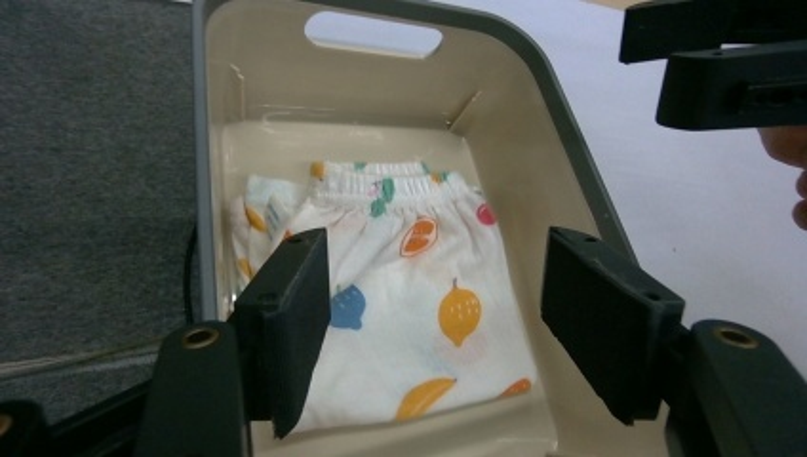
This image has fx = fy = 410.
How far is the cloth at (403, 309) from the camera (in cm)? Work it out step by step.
True size ≈ 14.5 cm
Endpoints: (386, 163), (416, 418)
Size in pixels = √((416 − 386)² + (418 − 163)²) = 257 px
Depth = focal length × true size ÷ size in pixels = 410 × 14.5 ÷ 257 = 23.1 cm
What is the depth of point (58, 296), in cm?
79.1
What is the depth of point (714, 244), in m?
0.390
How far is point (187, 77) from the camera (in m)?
1.061
